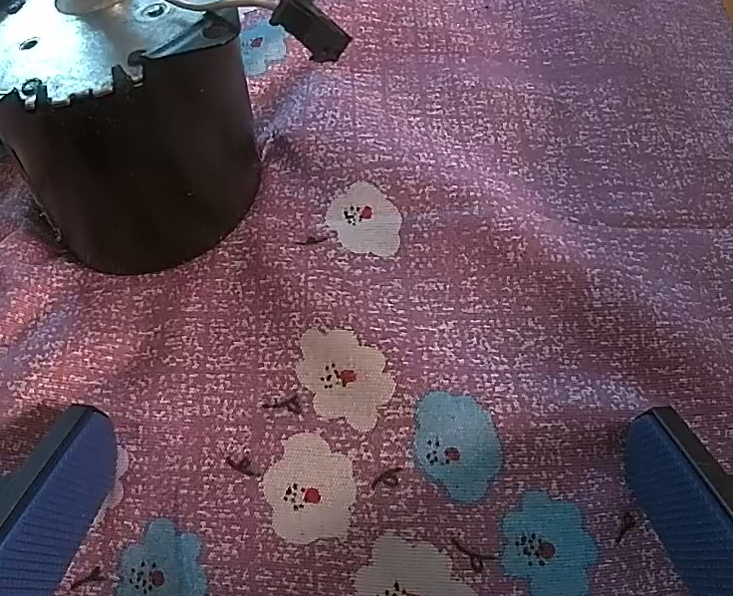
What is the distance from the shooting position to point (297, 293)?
132 millimetres

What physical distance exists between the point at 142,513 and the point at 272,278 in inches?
2.27

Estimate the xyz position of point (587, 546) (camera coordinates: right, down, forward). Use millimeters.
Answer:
(41, 48, 104)

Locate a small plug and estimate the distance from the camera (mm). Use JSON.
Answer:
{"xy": [317, 23], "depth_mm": 86}

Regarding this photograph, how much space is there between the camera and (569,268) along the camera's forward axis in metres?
0.133

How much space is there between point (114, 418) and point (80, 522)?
28mm

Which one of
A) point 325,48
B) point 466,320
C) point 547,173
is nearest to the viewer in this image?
point 325,48

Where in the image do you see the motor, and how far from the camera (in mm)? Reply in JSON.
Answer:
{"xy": [117, 134], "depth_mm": 100}

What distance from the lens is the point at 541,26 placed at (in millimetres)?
181

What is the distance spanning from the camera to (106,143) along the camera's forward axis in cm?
10.1

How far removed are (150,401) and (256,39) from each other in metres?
0.116

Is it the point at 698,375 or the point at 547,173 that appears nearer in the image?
the point at 698,375

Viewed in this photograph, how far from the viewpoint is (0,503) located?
0.075 m

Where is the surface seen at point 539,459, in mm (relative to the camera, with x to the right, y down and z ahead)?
(33, 32, 113)

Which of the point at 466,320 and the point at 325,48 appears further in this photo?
the point at 466,320

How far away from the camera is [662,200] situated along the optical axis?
5.68 inches

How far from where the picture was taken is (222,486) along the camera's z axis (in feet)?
0.363

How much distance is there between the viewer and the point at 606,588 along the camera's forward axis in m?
0.099

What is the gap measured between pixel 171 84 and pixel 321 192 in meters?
0.054
